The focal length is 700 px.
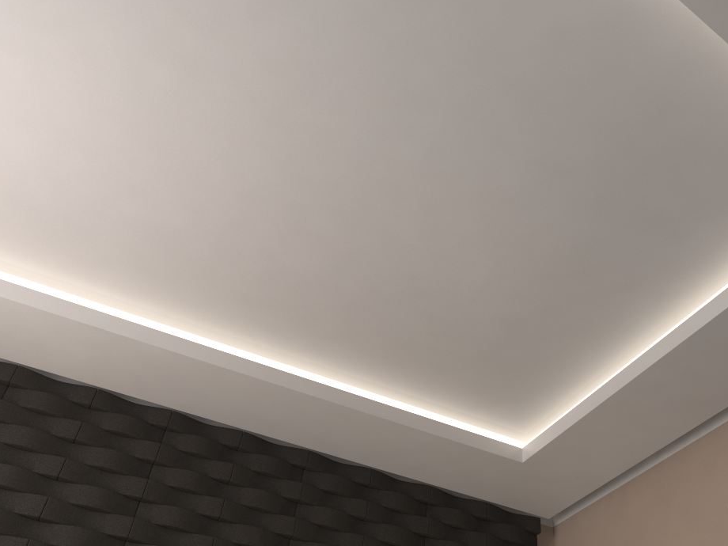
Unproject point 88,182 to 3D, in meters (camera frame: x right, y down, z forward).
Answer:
(-1.14, -0.38, 3.00)

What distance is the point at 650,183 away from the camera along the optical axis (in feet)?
8.59

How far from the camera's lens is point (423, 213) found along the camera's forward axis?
9.46 ft

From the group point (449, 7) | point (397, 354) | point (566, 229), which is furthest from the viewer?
point (397, 354)

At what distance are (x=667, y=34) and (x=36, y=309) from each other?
2.94 meters

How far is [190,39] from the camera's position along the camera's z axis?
243 cm

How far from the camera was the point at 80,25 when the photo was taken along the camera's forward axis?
96.4 inches

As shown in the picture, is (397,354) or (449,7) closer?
(449,7)

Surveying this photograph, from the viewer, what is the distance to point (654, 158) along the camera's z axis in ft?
8.30

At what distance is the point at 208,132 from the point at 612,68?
151 centimetres

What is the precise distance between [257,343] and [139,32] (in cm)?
176

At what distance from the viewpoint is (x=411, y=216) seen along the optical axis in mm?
2907

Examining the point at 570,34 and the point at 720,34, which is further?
the point at 570,34

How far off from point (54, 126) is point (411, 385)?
215 cm

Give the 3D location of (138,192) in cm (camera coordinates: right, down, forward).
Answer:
(-94, -34, 301)

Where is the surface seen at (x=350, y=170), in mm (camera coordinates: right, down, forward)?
(-50, -406, 2765)

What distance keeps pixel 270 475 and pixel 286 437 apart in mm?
219

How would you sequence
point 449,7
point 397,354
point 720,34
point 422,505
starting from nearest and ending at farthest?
point 720,34, point 449,7, point 397,354, point 422,505

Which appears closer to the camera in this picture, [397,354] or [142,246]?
[142,246]

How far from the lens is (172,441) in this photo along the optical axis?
3.88 m

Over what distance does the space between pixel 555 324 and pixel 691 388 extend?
728 millimetres

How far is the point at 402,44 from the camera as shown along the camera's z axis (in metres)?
2.33

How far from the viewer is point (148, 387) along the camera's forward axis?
3.81 metres
